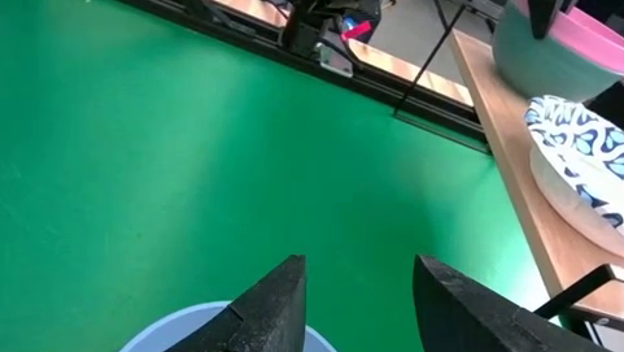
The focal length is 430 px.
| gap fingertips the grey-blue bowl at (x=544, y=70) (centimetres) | 40 |
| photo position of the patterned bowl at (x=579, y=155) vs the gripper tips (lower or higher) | higher |
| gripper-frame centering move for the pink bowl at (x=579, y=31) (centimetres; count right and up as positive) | (22, 7) |
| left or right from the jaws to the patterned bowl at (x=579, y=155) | right |
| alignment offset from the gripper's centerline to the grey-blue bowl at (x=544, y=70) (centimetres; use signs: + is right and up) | (20, 4) |
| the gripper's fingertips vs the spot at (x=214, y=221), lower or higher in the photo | lower |
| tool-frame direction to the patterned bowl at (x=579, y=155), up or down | down |
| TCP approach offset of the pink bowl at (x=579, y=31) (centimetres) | 32 |
